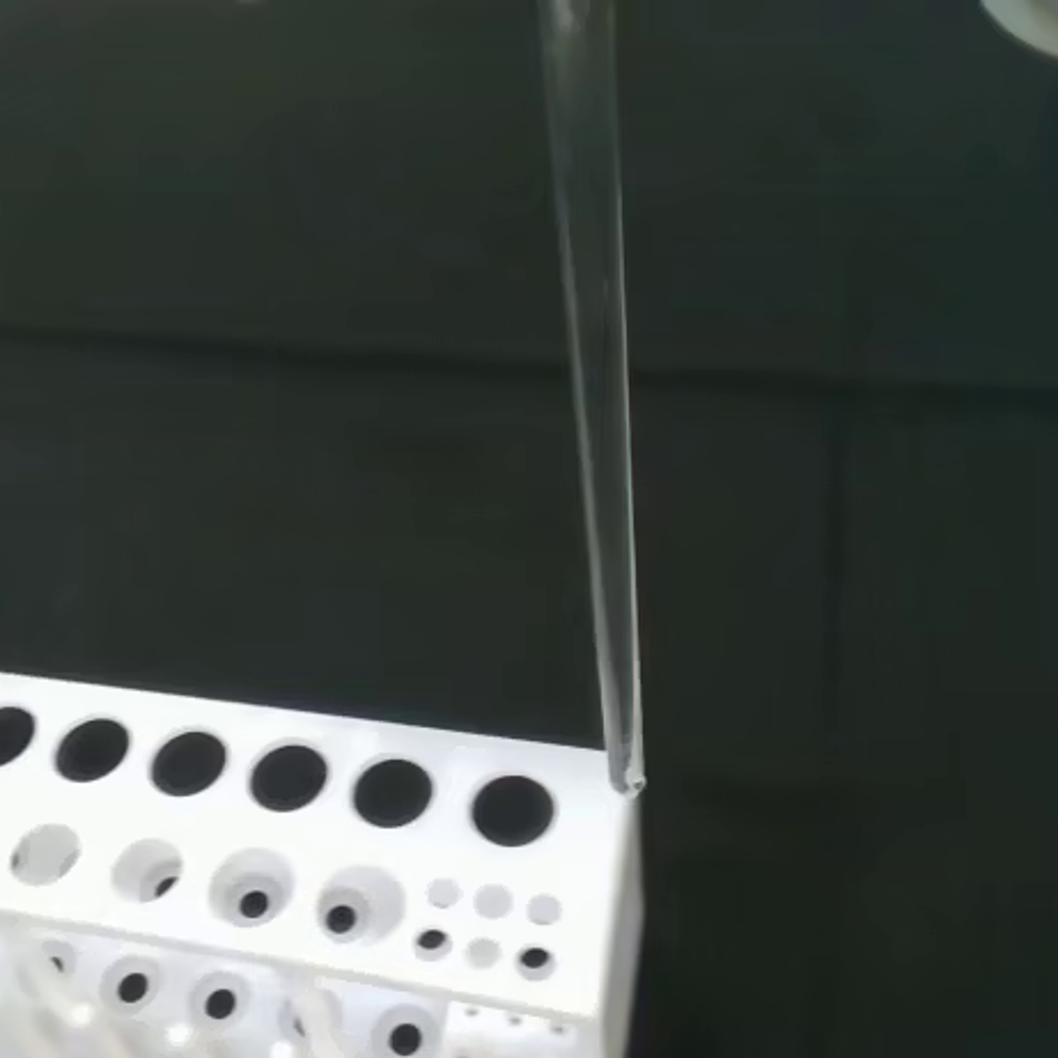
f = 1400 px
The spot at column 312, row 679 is 0.0cm above the table.
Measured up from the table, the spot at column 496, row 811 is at 4.6cm.
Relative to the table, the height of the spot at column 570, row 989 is 8.9cm.
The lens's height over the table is 40.6cm.
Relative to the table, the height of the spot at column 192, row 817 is 8.8cm.
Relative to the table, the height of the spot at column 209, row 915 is 8.9cm.
